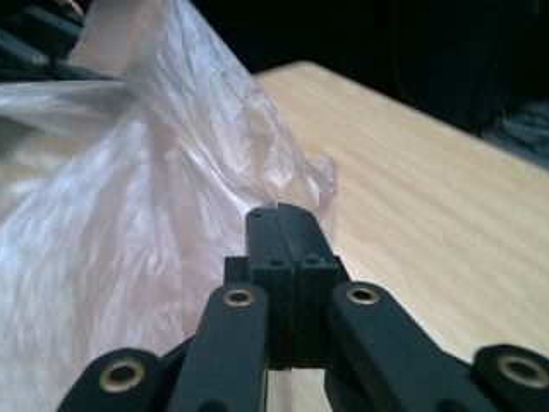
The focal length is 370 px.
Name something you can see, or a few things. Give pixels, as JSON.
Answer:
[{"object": "plastic bag", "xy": [93, 258]}]

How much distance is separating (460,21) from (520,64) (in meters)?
0.391

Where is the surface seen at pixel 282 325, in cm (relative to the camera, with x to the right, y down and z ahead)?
(0.1, 2.5, 8.0)

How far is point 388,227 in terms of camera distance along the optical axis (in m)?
0.374

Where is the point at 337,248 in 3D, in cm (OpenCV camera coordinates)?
(5.7, 3.9, 35.2)

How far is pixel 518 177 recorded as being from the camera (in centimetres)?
43.6

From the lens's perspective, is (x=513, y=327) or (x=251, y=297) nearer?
(x=251, y=297)

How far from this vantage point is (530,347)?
0.931 ft

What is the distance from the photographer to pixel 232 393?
0.155ft

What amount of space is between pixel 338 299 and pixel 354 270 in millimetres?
272

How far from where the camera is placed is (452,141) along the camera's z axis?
491 millimetres

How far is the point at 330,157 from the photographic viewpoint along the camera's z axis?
1.520 ft

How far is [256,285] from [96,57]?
0.590 ft

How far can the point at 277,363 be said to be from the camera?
8.1 cm

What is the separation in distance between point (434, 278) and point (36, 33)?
1.102 ft

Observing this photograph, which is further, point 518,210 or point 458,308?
point 518,210

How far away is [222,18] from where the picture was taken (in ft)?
4.039

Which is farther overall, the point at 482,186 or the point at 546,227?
the point at 482,186
